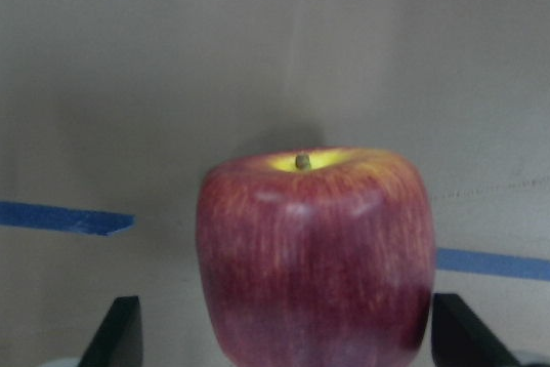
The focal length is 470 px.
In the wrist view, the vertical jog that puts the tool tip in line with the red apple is 3.1 centimeters up.
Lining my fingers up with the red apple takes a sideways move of 0.7 centimeters to the right.
